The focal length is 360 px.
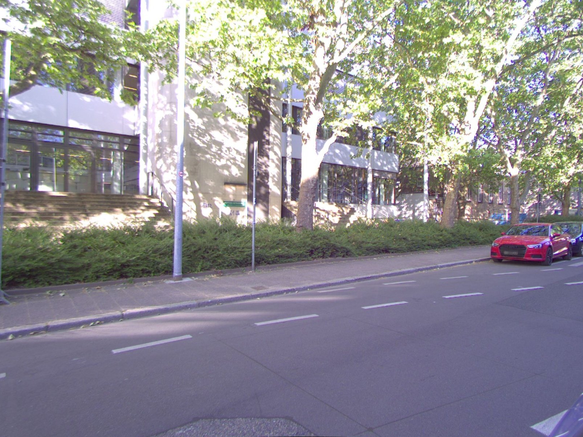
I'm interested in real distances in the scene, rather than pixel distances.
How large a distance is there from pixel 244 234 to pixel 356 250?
3.95m

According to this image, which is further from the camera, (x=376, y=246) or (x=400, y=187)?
(x=400, y=187)

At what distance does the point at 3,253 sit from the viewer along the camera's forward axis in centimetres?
664

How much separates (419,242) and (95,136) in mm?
20334

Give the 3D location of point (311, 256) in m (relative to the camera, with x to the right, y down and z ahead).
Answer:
(0.61, 1.10, 10.86)

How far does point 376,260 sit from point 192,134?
33.7ft

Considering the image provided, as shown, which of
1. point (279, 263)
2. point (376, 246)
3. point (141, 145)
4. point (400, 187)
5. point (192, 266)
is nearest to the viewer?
point (192, 266)

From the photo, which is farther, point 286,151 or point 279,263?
point 286,151

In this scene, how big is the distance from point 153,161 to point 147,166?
854 millimetres

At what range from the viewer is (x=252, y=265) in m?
9.46

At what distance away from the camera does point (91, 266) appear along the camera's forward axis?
24.3 ft

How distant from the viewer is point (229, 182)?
1782cm

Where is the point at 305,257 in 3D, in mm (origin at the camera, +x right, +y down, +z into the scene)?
(427, 1108, 10660)

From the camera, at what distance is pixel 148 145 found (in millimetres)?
17703

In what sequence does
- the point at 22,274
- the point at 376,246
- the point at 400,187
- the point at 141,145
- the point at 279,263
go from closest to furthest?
the point at 22,274
the point at 279,263
the point at 376,246
the point at 141,145
the point at 400,187

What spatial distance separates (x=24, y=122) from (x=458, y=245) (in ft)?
67.9

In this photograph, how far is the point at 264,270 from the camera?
30.6 feet

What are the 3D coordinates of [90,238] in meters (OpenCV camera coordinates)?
(-4.40, 0.42, 8.08)

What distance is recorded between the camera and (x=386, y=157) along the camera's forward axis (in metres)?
33.2

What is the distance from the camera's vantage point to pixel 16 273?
6602mm

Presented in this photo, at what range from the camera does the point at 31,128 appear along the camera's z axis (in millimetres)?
17284

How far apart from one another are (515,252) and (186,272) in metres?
10.7
